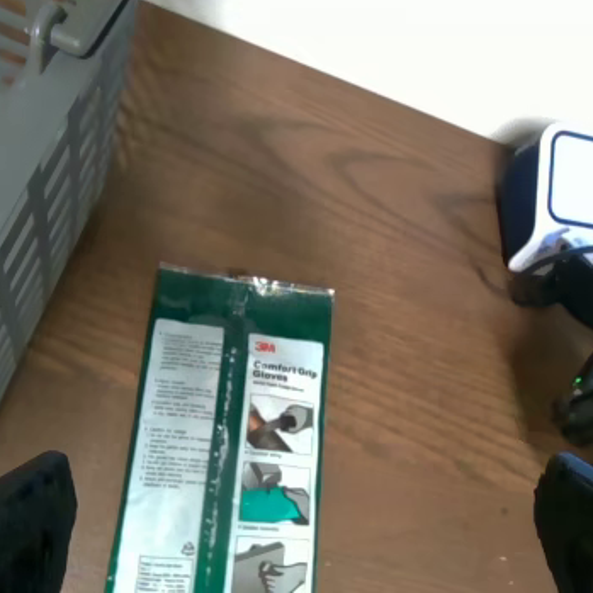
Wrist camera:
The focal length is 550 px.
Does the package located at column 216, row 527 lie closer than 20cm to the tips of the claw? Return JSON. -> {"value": false}
